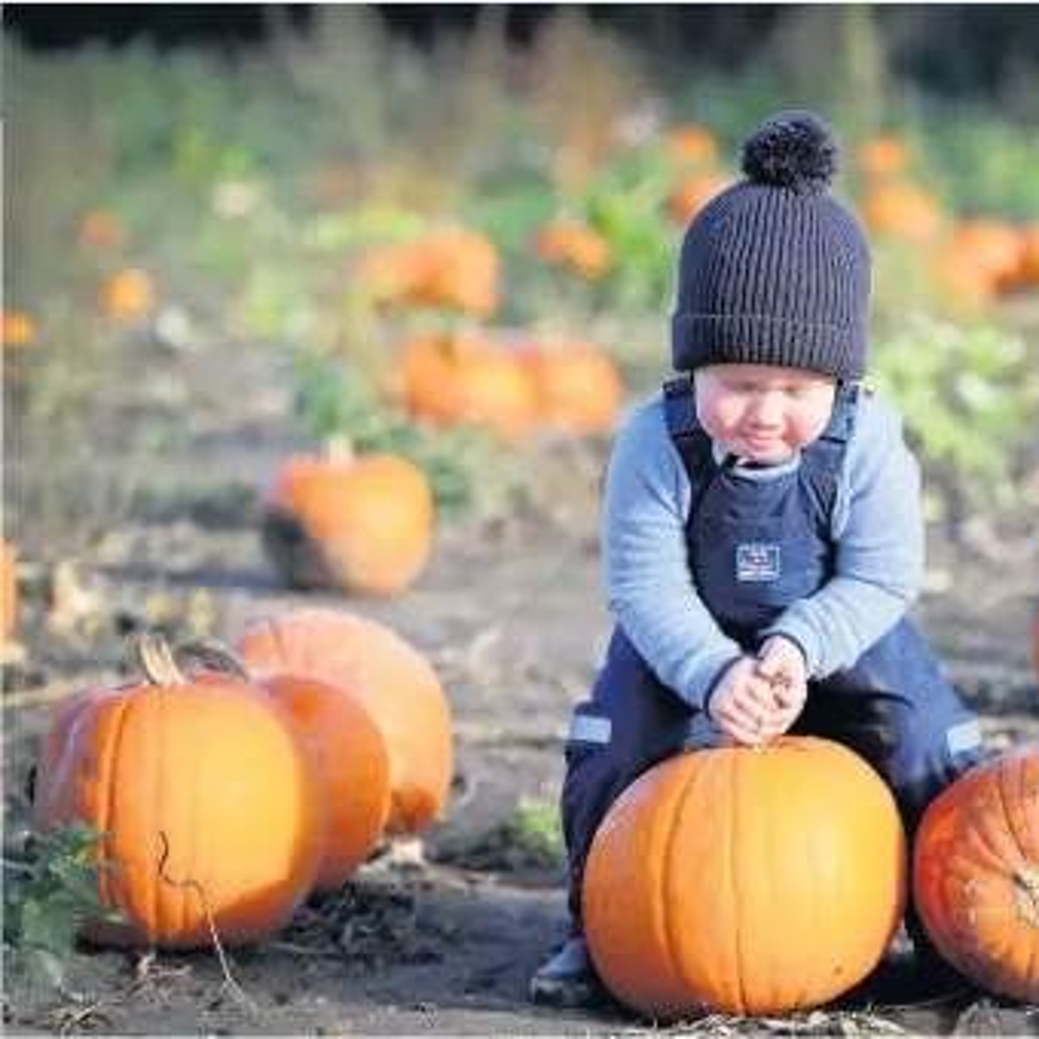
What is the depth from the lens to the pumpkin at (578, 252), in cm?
1018.8
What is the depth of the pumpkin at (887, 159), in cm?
1268.8
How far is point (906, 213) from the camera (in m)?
11.586
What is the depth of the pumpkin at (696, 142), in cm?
1266.4
